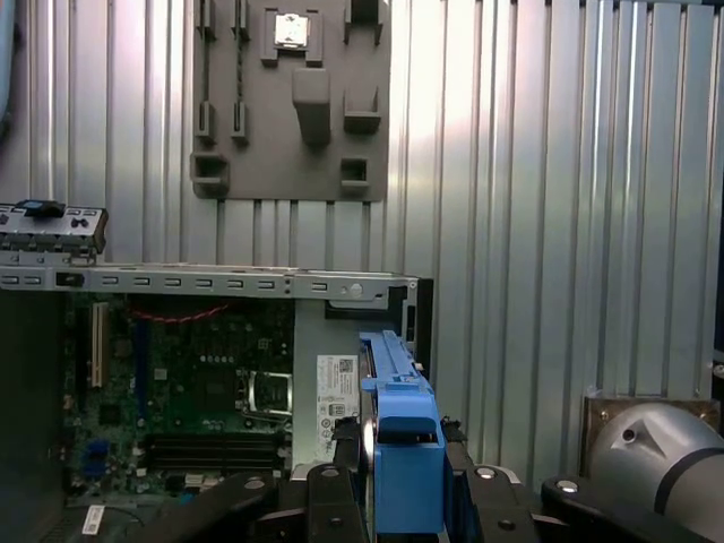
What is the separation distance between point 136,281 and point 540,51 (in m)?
0.483

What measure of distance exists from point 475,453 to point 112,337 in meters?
0.419

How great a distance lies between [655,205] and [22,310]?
66.8 centimetres

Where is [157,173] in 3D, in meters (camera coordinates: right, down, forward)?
(-0.222, -0.112, 0.483)

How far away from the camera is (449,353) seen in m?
0.507

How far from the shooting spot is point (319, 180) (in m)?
0.487

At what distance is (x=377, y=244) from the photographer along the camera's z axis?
49.8cm

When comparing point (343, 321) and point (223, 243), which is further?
point (223, 243)

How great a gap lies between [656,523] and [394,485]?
0.065 metres

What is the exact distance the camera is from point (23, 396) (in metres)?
0.401

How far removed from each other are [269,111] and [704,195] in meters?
0.511

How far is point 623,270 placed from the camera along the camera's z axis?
518 millimetres

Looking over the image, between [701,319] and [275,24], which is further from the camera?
[701,319]

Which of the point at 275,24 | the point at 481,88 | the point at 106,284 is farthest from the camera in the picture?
the point at 481,88

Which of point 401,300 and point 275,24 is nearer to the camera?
point 401,300

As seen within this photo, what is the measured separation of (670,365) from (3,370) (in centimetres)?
68.4

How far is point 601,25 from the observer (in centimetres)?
50.7

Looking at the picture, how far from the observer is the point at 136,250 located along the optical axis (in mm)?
484

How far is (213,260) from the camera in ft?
1.600

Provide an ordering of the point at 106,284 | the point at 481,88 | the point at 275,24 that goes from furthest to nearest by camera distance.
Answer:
the point at 481,88 → the point at 275,24 → the point at 106,284

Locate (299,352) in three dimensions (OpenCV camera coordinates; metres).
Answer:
(-0.048, 0.057, 0.339)

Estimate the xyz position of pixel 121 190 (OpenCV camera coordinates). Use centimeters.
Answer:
(-26.1, -9.4, 48.1)

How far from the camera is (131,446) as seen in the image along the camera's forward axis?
0.474 meters
